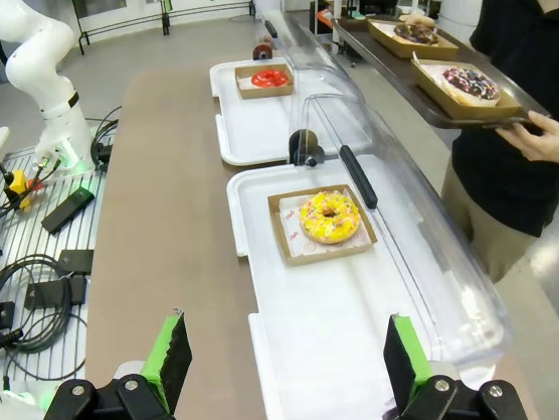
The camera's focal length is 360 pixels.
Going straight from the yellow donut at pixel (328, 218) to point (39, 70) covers 74.3 centimeters.
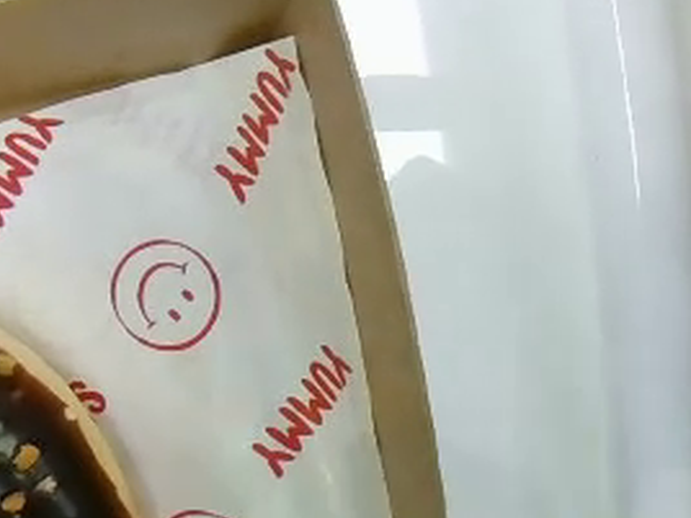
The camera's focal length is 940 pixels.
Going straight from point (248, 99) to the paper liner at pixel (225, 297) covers 3.0 centimeters.
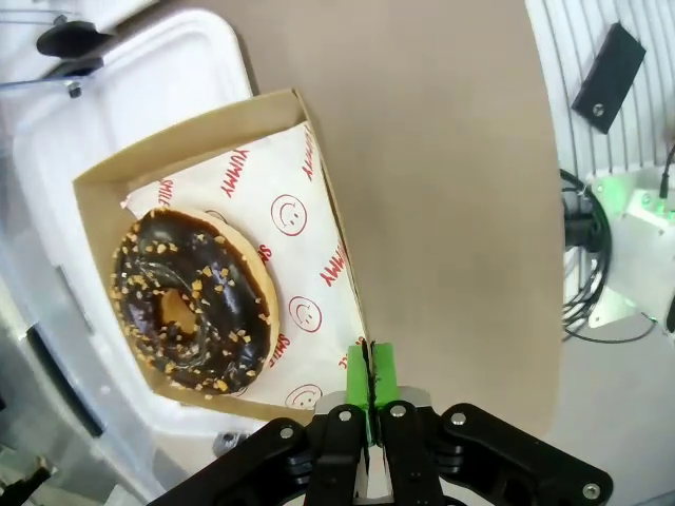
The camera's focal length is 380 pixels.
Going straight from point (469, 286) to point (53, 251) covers 47.4 centimeters.
